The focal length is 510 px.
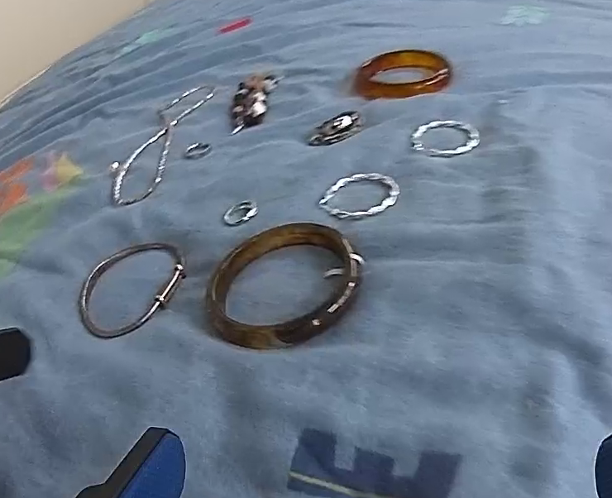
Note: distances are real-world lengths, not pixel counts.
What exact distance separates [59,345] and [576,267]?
0.861 ft

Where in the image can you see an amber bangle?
(403,74)

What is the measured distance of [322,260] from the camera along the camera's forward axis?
9.86 inches

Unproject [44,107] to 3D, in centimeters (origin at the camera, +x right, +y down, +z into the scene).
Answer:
(-35.5, -19.1, 60.1)

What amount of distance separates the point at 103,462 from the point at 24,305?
0.143 metres

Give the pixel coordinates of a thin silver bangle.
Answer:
(132, 289)

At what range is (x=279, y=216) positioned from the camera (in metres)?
0.287

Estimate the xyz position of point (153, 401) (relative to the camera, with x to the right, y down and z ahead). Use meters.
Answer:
(-0.068, 0.064, 0.208)

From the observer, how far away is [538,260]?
0.688 feet

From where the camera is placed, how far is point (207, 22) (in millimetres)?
661

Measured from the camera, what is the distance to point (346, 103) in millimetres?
378

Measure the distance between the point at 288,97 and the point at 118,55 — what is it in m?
0.421

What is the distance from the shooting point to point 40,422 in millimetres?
213

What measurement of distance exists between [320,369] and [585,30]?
477 mm

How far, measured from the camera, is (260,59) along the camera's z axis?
486 millimetres

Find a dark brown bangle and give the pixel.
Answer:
[284, 285]

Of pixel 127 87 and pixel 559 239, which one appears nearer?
pixel 559 239

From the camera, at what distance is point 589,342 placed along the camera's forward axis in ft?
0.581

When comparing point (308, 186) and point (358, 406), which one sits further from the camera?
point (308, 186)

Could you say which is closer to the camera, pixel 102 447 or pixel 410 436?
pixel 410 436
